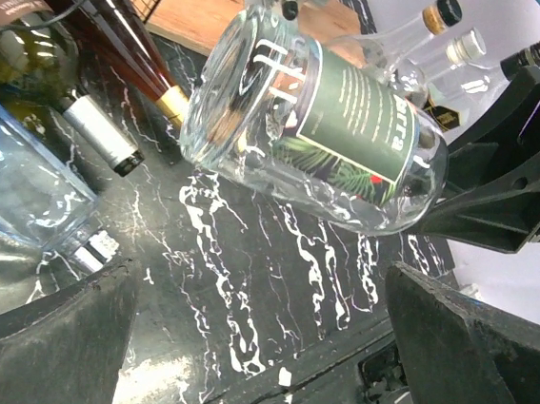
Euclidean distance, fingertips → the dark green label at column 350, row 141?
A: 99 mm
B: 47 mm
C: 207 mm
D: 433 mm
A
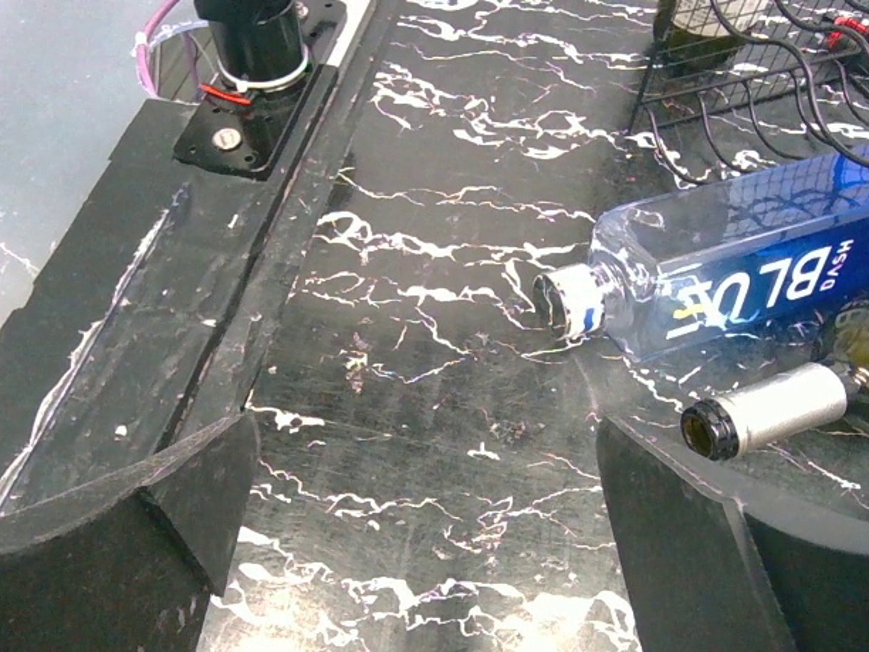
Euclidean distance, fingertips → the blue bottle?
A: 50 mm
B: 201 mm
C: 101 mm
B
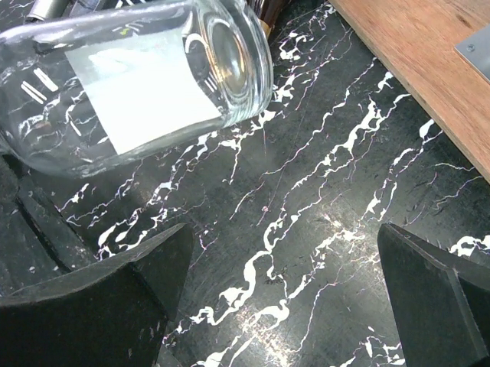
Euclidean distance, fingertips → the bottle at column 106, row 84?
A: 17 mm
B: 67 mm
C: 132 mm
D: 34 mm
C
